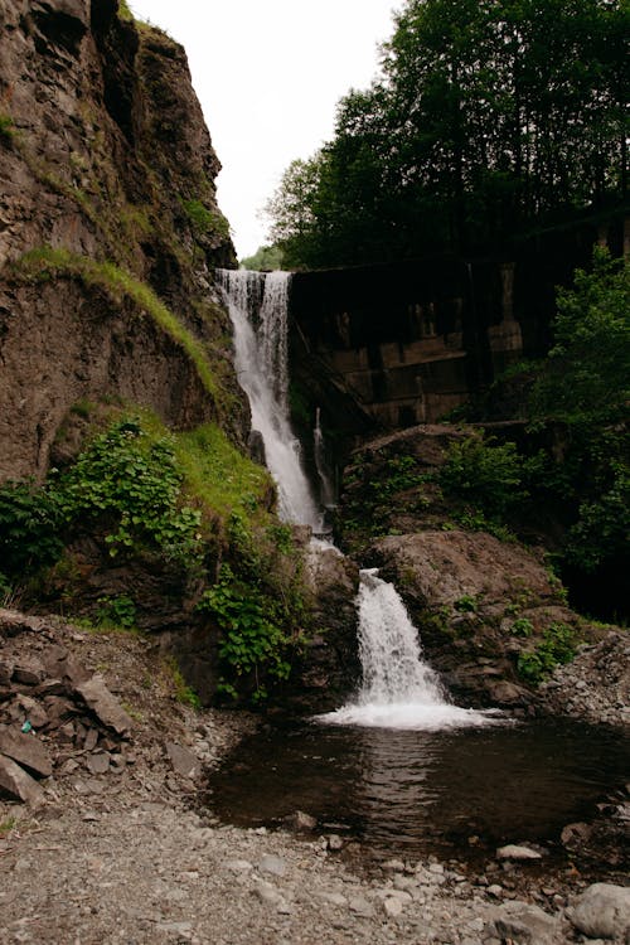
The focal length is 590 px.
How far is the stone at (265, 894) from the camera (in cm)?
457.0
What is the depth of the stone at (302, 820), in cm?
620.3
